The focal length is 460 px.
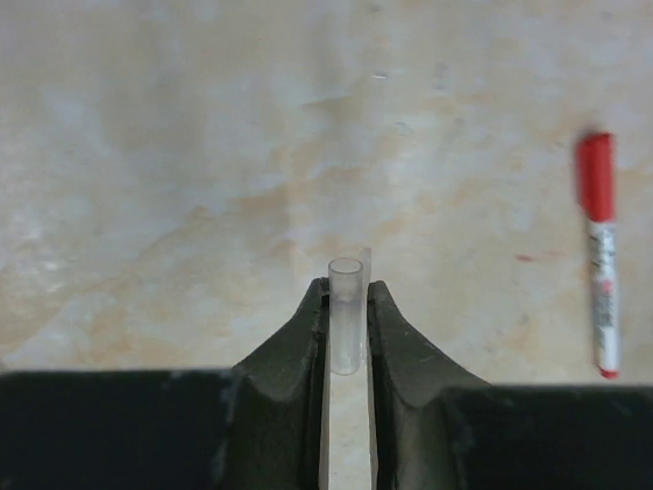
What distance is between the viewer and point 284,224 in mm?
186

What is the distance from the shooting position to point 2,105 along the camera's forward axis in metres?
0.152

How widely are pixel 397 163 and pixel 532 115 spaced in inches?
2.54

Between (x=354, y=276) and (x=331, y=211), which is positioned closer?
(x=354, y=276)

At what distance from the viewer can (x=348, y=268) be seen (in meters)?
0.148

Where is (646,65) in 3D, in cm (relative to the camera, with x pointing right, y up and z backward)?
(14.5, 8.1, -19.4)

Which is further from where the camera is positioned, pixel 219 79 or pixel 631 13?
pixel 631 13

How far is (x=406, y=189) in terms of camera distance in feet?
0.628

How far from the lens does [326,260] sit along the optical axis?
0.641 feet

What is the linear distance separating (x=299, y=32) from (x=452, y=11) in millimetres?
60

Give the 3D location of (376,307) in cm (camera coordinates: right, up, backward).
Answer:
(1.3, -1.6, -11.8)

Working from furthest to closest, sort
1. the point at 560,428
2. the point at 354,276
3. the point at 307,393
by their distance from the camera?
the point at 354,276 → the point at 307,393 → the point at 560,428

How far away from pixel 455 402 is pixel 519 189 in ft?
0.613

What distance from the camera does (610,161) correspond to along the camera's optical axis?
197 mm

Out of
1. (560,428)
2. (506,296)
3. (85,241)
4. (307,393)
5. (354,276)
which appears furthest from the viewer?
(506,296)

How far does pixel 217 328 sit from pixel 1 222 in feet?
0.285

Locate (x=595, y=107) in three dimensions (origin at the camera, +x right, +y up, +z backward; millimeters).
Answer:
(121, 62, -197)

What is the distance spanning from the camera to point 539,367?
0.245 m

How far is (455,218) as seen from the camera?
201mm

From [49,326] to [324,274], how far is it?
4.31 inches

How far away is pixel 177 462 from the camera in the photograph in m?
0.031

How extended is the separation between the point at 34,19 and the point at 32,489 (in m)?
0.161
